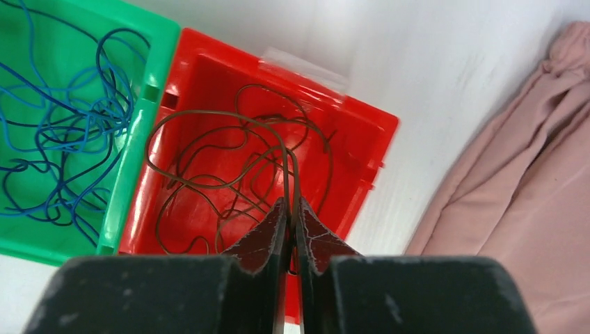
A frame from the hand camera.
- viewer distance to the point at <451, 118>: 24.8 centimetres
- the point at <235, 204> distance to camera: 24.2 centimetres
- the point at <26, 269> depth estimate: 23.8 centimetres
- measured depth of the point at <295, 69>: 15.0 centimetres
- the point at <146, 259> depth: 3.5 centimetres
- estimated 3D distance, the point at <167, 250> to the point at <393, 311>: 23.3 centimetres
